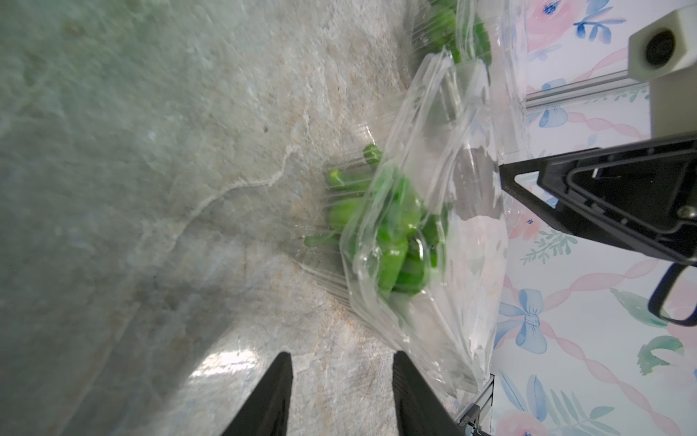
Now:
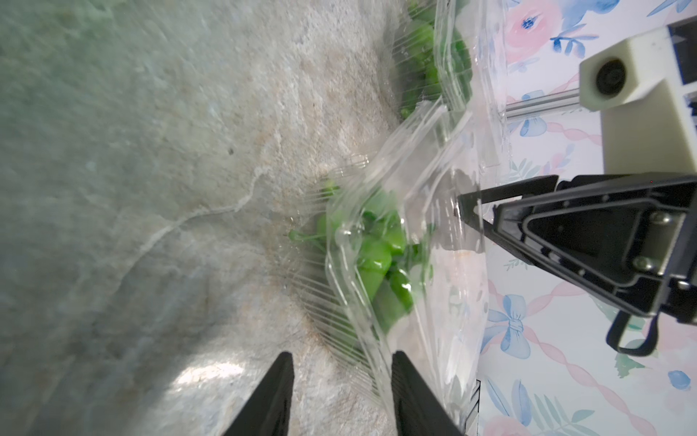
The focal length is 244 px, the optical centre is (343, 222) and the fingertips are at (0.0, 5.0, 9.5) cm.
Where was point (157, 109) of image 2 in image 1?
[204, 87]
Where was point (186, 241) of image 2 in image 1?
[228, 210]
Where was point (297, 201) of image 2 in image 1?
[323, 180]
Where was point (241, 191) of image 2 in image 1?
[274, 167]
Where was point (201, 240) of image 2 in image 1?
[240, 210]
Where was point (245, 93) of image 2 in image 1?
[278, 75]
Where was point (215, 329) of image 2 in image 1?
[252, 293]
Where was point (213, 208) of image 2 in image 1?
[250, 181]
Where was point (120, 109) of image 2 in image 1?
[175, 86]
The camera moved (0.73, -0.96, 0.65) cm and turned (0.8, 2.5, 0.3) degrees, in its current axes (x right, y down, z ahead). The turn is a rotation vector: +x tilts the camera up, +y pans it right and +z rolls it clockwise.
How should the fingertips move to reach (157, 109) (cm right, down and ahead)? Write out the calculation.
Match in image 1: (204, 87)
Lens distortion: small
With the camera's turn undone = (204, 87) rotated by (-0.8, -2.5, -0.3) degrees = (190, 89)
Parallax in x = 190 − 157 = 33 px
Pixels from centre = 190 − 343 = -153 px
Depth = (focal length × move right − pixels from centre × move ahead) / parallax = (244 × 0.73 − (-153) × 0.65) / 33 = (178.12 − (-99.45)) / 33 = 277.57 / 33 = 8.4 cm
Right of the camera ≈ -6.4 cm
Down from the camera ≈ -3.6 cm
From the fingertips = (right, down, depth) − fingertips = (-6.4, -3.6, 8.4) − (0.0, 5.0, 9.5) = (-6.4, -8.6, -1.1) cm
If I closed now, would that point be between the fingertips? no
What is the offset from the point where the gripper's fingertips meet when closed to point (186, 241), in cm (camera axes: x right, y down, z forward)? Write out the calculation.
Match in image 1: (228, 210)
Lens distortion: small
With the camera's turn undone = (228, 210) rotated by (-0.8, -2.5, -0.3) degrees = (215, 214)
Parallax in x = 215 − 186 = 29 px
Pixels from centre = 215 − 343 = -128 px
Depth = (focal length × move right − pixels from centre × move ahead) / parallax = (244 × 0.73 − (-128) × 0.65) / 29 = (178.12 − (-83.2)) / 29 = 261.32 / 29 = 9.0 cm
Right of the camera = (x − centre x) × depth / focal length = (186 − 343) × 9.0 / 244 = -5.8 cm
Down from the camera = (y − centre y) × depth / focal length = (241 − 222) × 9.0 / 244 = 0.7 cm
From the fingertips = (right, down, depth) − fingertips = (-5.8, 0.7, 9.0) − (0.0, 5.0, 9.5) = (-5.8, -4.3, -0.5) cm
If I closed now, would that point be between the fingertips? no
